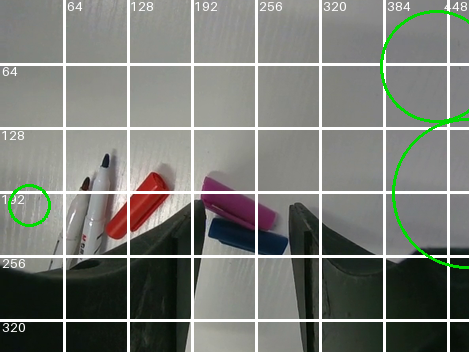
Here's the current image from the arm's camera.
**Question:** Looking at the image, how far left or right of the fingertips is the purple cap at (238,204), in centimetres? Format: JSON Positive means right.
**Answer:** {"right_cm": -0.8}

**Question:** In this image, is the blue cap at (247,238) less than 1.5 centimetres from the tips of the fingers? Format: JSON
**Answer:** {"answer": false}

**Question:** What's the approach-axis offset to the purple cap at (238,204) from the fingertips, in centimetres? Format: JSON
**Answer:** {"answer_cm": 0.6}

